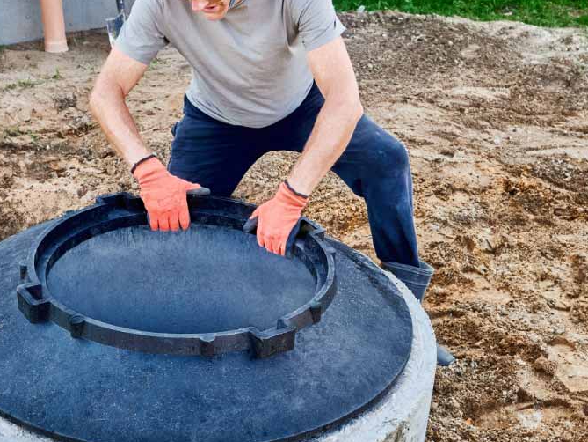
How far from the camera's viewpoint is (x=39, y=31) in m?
5.20

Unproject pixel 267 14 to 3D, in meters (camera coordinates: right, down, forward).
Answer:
(-0.07, -0.53, 2.04)

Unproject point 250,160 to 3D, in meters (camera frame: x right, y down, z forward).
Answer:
(-0.14, -0.19, 2.52)

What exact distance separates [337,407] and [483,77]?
4151 mm

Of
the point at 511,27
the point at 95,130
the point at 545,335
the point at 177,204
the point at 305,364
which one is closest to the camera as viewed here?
the point at 305,364

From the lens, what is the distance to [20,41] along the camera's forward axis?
512 centimetres

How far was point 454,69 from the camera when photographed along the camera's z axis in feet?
17.8

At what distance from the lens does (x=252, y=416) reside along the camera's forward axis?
148cm

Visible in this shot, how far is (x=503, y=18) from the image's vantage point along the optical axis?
6689 millimetres

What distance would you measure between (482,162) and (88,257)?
249 centimetres

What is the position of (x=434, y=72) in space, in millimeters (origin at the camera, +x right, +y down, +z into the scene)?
(938, -989, 5345)

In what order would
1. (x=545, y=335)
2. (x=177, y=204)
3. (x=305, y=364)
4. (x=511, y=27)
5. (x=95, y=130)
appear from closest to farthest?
1. (x=305, y=364)
2. (x=177, y=204)
3. (x=545, y=335)
4. (x=95, y=130)
5. (x=511, y=27)

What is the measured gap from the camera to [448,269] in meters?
3.15

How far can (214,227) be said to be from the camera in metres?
2.01

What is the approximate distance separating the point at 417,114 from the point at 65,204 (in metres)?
2.11

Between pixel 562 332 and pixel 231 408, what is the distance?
1685 mm

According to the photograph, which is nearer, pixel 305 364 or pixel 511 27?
pixel 305 364

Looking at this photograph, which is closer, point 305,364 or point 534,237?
point 305,364

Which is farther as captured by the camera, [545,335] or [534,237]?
[534,237]

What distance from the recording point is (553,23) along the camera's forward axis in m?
6.58

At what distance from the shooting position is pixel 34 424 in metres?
1.43

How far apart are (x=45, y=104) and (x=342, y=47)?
2.68 meters

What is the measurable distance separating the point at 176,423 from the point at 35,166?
8.01ft
